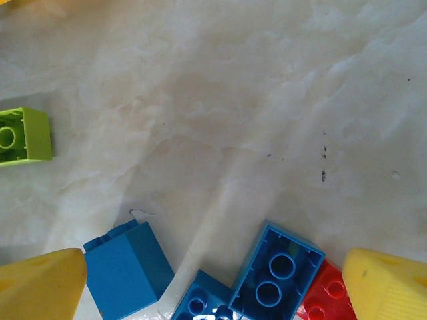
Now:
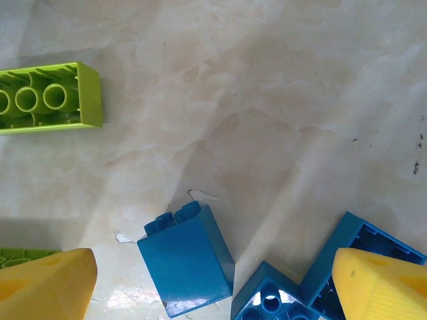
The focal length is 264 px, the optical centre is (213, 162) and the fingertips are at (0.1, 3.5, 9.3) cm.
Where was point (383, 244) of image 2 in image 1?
[291, 245]
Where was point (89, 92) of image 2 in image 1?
[34, 131]
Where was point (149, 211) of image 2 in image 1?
[97, 231]
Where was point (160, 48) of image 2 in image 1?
[99, 88]
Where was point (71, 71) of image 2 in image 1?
[19, 115]
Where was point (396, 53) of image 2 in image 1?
[296, 79]
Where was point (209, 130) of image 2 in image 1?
[144, 156]
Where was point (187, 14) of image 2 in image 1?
[120, 58]
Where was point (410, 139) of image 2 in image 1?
[316, 151]
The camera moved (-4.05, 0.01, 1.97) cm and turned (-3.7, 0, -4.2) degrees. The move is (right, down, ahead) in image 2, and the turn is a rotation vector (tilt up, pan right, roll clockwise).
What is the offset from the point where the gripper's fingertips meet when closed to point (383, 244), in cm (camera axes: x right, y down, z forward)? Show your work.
In image 1: (291, 245)
Lens distortion: small
Without the rotation = (291, 245) rotated by (3.7, 0, 4.2) degrees = (284, 232)
Disparity in x = 284 - 383 = -99 px
Pixels from centre = 284 - 213 = 71 px
Depth = (focal length × move right - pixels from centre × move ahead) / disparity = (264 × (-4.05) - 71 × 1.97) / (-99) = (-1069.2 - 139.87) / (-99) = -1209.07 / (-99) = 12.2 cm
Right of the camera = (x - centre x) × depth / focal length = (383 - 213) × 12.2 / 264 = 7.9 cm
Down from the camera = (y - centre y) × depth / focal length = (244 - 162) × 12.2 / 264 = 3.8 cm
From the fingertips = (right, down, depth) - fingertips = (7.9, 3.8, 12.2) - (0.1, 3.5, 9.3) = (7.8, 0.3, 2.9) cm
Between the fingers? no
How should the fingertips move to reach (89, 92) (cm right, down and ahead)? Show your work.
In image 1: (34, 131)
Lens distortion: small
Without the rotation = (34, 131) rotated by (3.7, 0, 4.2) degrees = (35, 100)
Disparity in x = 35 - 89 = -54 px
Pixels from centre = 35 - 213 = -178 px
Depth = (focal length × move right - pixels from centre × move ahead) / disparity = (264 × (-4.05) - (-178) × 1.97) / (-54) = (-1069.2 - (-350.66)) / (-54) = -718.54 / (-54) = 13.3 cm
Right of the camera ≈ -6.4 cm
Down from the camera ≈ -3.6 cm
From the fingertips = (right, down, depth) - fingertips = (-6.4, -3.6, 13.3) - (0.1, 3.5, 9.3) = (-6.5, -7.1, 4.0) cm
Between the fingers? no
